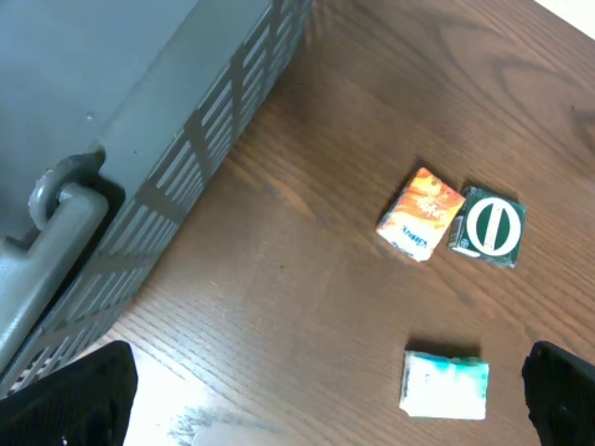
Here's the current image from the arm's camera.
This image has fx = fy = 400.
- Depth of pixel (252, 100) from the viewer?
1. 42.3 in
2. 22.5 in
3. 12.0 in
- 3. 12.0 in
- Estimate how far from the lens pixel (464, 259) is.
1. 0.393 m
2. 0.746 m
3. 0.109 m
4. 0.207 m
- 1. 0.393 m
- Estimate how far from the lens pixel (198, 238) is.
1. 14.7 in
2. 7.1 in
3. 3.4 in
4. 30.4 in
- 1. 14.7 in
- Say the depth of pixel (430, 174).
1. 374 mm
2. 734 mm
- 1. 374 mm
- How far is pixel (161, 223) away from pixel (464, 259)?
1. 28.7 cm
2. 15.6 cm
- 1. 28.7 cm
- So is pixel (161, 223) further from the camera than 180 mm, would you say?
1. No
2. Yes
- 2. Yes
